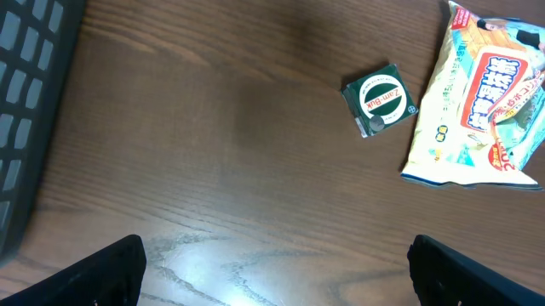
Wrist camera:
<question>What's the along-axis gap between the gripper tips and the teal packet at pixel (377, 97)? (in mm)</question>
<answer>Approx. 230 millimetres</answer>
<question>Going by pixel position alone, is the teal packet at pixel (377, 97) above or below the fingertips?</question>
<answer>Above</answer>
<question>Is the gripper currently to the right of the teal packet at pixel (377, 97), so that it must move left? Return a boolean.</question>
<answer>False</answer>
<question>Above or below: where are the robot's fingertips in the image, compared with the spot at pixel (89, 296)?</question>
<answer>Above</answer>
